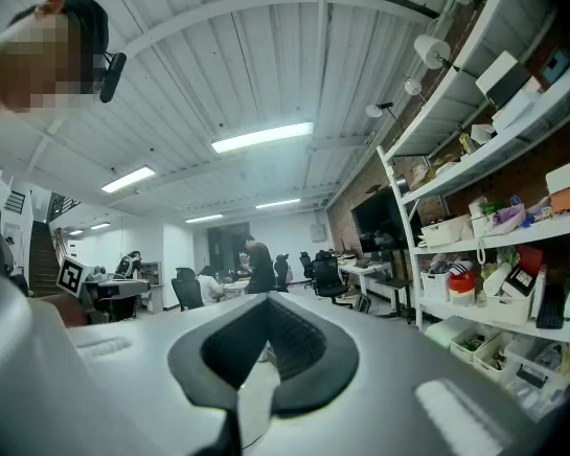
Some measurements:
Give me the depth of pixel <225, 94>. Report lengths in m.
1.3 m
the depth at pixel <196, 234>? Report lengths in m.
4.8 m
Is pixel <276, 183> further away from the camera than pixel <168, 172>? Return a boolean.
true
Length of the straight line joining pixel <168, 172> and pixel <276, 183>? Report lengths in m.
2.4 m
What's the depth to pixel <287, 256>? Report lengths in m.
3.0 m
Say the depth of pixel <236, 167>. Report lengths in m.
2.8 m
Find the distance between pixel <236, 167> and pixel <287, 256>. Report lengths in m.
2.0 m
